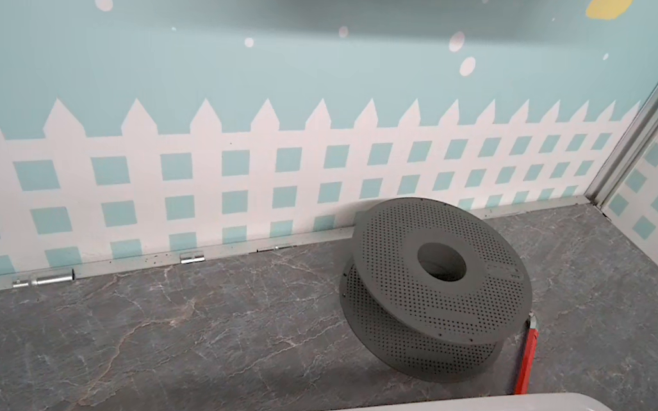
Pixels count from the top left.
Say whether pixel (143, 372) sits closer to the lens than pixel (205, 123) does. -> yes
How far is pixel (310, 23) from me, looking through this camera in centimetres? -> 42.8cm
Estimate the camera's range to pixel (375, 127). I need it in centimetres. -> 52.8cm
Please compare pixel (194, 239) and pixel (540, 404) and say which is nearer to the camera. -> pixel (540, 404)
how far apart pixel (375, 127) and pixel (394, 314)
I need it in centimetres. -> 23.0cm
